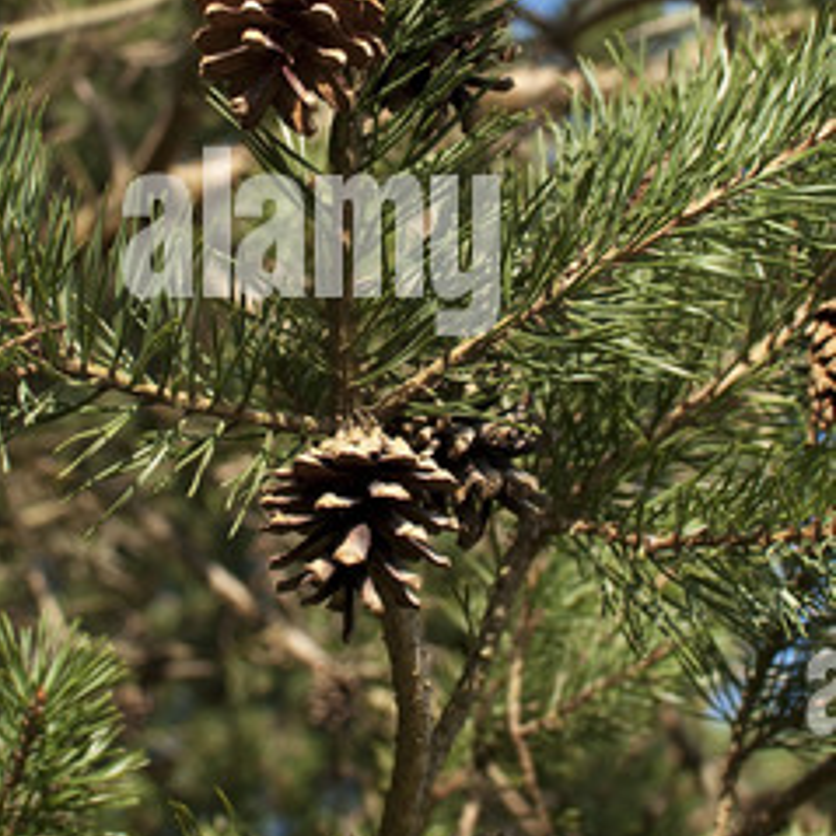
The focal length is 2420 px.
**Question:** Along the viewing direction, how far away is the pine cone seen at (358, 522)?
[a] 23.0 inches
[b] 35.8 inches
**Answer:** a

**Question:** What depth does the camera see pixel (369, 505) at?
[a] 23.1 inches
[b] 39.5 inches
[c] 67.6 inches
[d] 13.5 inches
**Answer:** a

**Question:** Can you tell how far pixel (757, 571) is from the camera?
[a] 25.5 inches
[b] 46.1 inches
**Answer:** a

**Question:** I want to know how far pixel (655, 208) is from the camera.
[a] 42.9 inches
[b] 77.5 inches
[c] 23.8 inches
[d] 13.2 inches
**Answer:** c

**Question:** Straight-line distance, pixel (655, 208) to the pine cone seen at (358, 522)?
[a] 4.3 inches
[b] 6.8 inches
[c] 11.0 inches
**Answer:** a

**Question:** Estimate the distance that separates pixel (369, 505) and pixel (757, 571).
[a] 7.1 inches
[b] 4.8 inches
**Answer:** b

